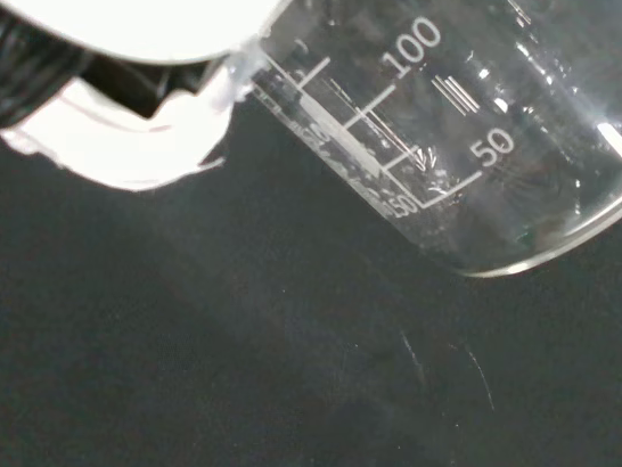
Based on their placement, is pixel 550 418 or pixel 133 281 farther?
pixel 550 418

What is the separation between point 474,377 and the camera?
0.322 metres

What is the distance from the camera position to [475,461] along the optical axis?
315mm

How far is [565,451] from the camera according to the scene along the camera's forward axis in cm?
34.2

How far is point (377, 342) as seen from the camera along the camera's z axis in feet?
0.982

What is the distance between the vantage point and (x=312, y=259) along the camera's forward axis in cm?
28.9

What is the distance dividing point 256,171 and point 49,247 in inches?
3.37

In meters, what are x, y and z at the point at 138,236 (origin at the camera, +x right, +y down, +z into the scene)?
(-0.063, 0.001, 0.256)

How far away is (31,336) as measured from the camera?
234mm

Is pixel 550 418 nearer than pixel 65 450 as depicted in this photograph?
No

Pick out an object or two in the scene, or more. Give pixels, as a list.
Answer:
- held beaker [474,117]

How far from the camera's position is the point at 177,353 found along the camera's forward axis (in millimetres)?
257

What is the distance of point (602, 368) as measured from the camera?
1.190 feet

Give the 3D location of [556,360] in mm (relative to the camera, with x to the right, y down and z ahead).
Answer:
(122, 63, 348)

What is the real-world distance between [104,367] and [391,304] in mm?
125

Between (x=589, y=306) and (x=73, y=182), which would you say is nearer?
(x=73, y=182)

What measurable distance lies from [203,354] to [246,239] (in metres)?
0.048

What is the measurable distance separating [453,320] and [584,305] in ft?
0.285
